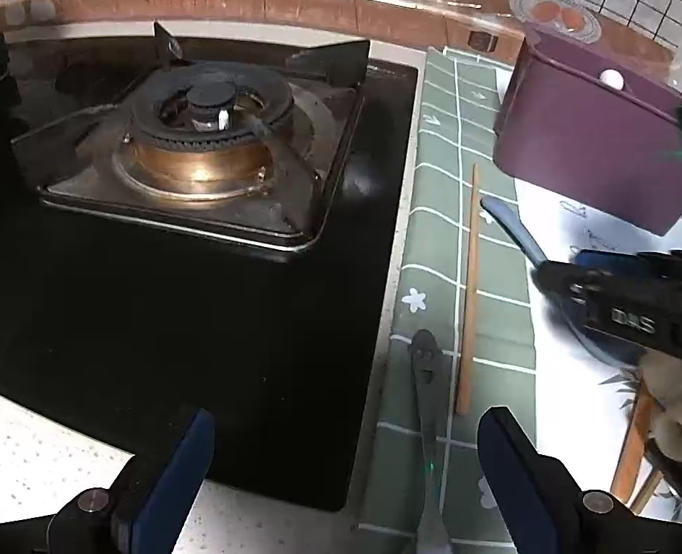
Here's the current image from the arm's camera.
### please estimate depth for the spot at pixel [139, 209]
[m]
0.25

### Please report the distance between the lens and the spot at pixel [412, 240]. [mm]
264

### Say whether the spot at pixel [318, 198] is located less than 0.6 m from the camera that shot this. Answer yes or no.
Yes

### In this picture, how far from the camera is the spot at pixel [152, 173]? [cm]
27

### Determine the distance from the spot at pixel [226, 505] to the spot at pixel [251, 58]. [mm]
396

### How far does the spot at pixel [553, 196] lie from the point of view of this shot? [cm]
33

